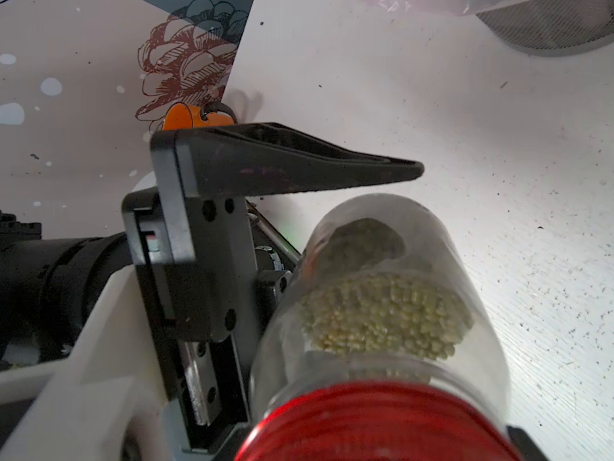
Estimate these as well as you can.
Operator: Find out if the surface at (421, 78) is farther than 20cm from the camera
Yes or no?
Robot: yes
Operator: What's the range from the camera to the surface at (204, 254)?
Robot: 14.6cm
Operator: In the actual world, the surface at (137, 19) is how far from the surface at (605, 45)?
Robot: 60.9cm
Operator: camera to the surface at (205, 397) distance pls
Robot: 16.3cm
